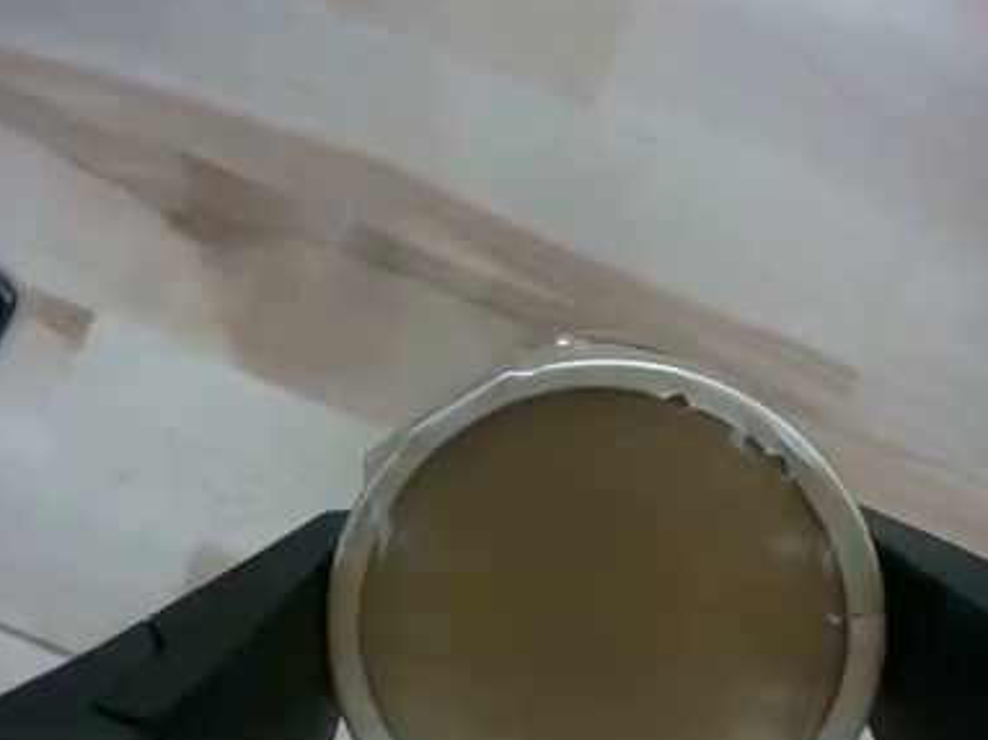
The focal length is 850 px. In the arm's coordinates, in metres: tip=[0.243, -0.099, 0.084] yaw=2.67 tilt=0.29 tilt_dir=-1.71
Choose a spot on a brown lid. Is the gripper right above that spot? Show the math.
Brown lid: at (596, 630)
Going straight down, the gripper lands at: (610, 556)
Error right in the picture: about -0.002 m
Error up in the picture: about -0.003 m
Picture right, in the arm's axes = (cos(yaw), sin(yaw)) = (cos(2.67), sin(2.67)) = (-0.891, 0.454)
Picture up, in the arm's axes = (-sin(yaw), cos(yaw)) = (-0.454, -0.891)
Move = error right * picture right + error up * picture up = -0.002 * (-0.891, 0.454) + (-0.003) * (-0.454, -0.891) = (0.003, 0.002) m
Goal = tip + move = (0.243, -0.099) + (0.003, 0.002) = (0.246, -0.097) m
Length of the move = sqrt(0.003^2 + 0.002^2) = 0.004 m
Lined up (within 0.02 m)? 0.004 < 0.02, so yes
